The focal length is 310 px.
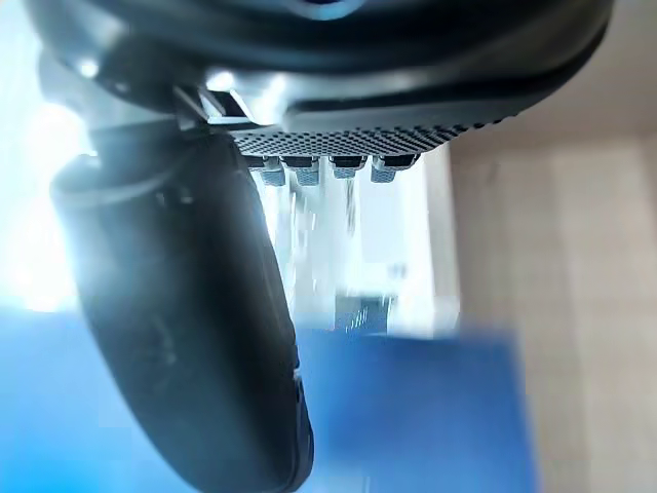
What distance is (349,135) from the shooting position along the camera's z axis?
6.8 cm

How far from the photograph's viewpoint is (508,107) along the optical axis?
57mm

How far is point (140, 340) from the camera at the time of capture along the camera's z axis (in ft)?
0.197

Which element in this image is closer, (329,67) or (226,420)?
(329,67)

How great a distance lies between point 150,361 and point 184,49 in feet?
0.183

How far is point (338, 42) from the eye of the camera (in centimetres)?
4.2

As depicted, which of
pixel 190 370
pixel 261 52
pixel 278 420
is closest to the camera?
pixel 261 52

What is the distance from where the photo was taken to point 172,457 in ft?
0.250

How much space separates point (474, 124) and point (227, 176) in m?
0.050

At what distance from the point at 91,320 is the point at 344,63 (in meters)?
0.062

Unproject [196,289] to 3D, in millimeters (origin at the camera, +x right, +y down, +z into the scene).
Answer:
(-26, 7, 59)

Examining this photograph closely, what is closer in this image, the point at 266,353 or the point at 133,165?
the point at 133,165

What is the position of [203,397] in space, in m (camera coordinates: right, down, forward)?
(-0.029, 0.033, 0.068)

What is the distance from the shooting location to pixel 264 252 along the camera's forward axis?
7.4 cm

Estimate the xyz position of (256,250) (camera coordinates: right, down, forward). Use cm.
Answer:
(-1.8, 0.0, 7.1)

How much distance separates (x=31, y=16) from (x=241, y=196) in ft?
0.128

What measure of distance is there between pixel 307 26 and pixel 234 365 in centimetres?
6.4

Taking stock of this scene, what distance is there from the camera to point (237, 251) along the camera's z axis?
6.5 cm

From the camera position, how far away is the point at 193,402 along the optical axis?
69mm

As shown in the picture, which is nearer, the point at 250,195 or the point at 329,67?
the point at 329,67

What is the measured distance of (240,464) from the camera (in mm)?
81

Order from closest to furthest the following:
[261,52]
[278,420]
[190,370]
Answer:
1. [261,52]
2. [190,370]
3. [278,420]
